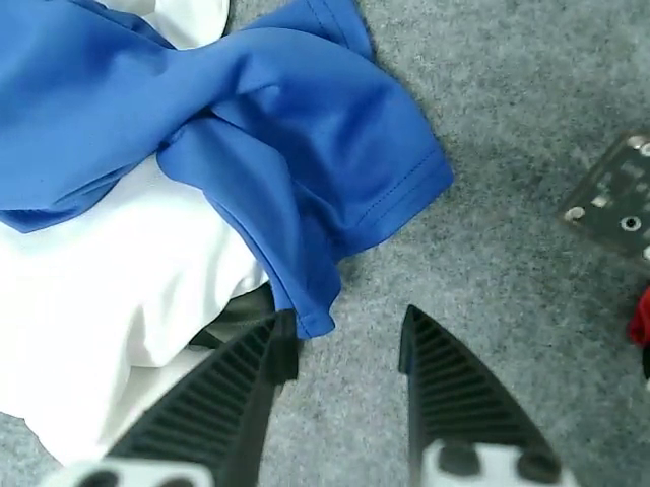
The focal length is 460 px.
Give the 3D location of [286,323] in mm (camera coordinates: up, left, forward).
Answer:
(-22, 10, 125)

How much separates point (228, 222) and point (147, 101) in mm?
55

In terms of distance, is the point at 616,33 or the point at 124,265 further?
the point at 616,33

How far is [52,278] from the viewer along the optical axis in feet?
0.588

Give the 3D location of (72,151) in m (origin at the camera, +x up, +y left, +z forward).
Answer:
(0.036, 0.097, 0.178)

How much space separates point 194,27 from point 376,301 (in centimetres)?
16.4

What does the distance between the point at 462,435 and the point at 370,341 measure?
15.9cm

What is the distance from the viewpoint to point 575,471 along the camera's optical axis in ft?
0.777

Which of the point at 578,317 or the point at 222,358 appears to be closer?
the point at 222,358

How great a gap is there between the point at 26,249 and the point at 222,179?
3.37 inches

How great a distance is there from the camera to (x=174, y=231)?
0.575 feet

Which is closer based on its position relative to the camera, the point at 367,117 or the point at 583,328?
the point at 367,117

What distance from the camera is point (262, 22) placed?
22.5 centimetres

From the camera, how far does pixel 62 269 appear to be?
179mm

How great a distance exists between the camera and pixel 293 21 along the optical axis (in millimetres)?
223

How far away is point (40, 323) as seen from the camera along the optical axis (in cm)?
18.2

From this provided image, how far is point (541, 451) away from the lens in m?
0.077

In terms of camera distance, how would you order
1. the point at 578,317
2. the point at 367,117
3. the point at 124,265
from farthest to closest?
the point at 578,317 → the point at 367,117 → the point at 124,265

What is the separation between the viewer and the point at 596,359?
0.761 feet

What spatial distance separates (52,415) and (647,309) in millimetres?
273

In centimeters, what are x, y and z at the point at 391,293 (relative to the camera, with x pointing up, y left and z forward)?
(-2.6, -3.5, 23.7)

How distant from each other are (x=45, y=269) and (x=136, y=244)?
0.129ft

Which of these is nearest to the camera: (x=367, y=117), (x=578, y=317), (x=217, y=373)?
(x=217, y=373)
